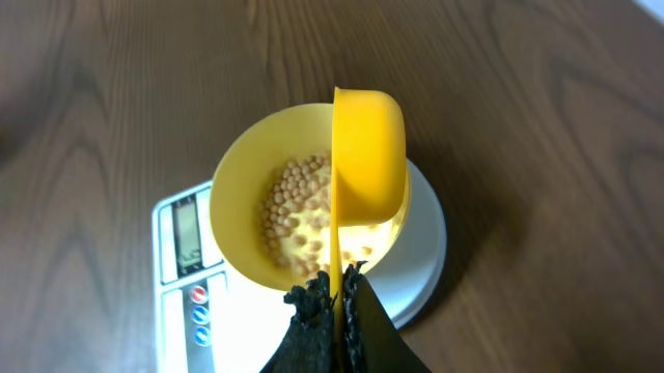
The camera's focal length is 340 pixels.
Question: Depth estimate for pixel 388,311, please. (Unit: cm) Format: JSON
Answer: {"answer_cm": 20.1}

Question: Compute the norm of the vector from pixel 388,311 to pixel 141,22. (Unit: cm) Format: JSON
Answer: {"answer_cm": 46.1}

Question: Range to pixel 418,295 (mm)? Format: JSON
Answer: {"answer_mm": 203}

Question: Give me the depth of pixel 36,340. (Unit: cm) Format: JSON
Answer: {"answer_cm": 27.2}

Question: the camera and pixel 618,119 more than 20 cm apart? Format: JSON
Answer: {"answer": true}

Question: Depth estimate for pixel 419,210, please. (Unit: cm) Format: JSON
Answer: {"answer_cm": 22.2}

